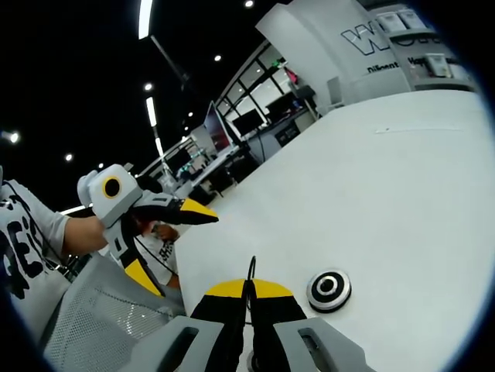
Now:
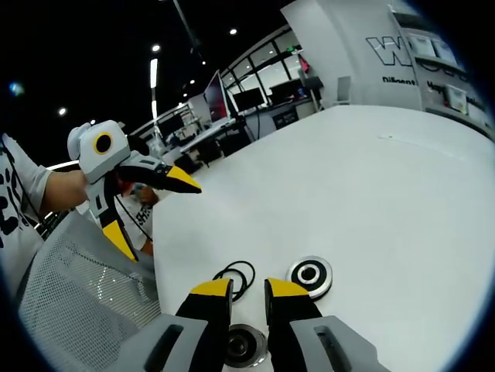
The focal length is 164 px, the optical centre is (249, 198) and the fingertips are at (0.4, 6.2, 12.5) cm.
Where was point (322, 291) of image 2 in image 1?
[340, 301]
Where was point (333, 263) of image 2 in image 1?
[351, 272]
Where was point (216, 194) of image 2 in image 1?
[234, 220]
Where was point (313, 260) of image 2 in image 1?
[331, 272]
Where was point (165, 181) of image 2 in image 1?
[180, 215]
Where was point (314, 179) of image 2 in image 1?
[322, 191]
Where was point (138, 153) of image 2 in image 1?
[150, 192]
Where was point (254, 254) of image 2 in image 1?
[276, 273]
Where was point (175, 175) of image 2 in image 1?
[190, 208]
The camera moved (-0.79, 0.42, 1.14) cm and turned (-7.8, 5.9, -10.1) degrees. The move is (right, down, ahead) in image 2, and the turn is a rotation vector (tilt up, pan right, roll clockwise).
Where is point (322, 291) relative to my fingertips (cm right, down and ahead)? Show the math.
Same point in image 1: (340, 301)
Lens distortion: too large to triangulate
Depth ≈ 10.8 cm
Right of the camera ≈ 6.0 cm
Down from the camera ≈ 7.5 cm
Offset = (right, down, depth) - fingertips = (6.0, 7.5, 10.8) - (0.4, 6.2, 12.5) = (5.6, 1.3, -1.7) cm
Between the fingers? no
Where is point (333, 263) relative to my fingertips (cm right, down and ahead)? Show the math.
Same point in image 1: (351, 272)
Lens distortion: too large to triangulate
Depth ≈ 14.0 cm
Right of the camera ≈ 8.5 cm
Down from the camera ≈ 6.6 cm
Offset = (right, down, depth) - fingertips = (8.5, 6.6, 14.0) - (0.4, 6.2, 12.5) = (8.1, 0.4, 1.5) cm
Between the fingers? no
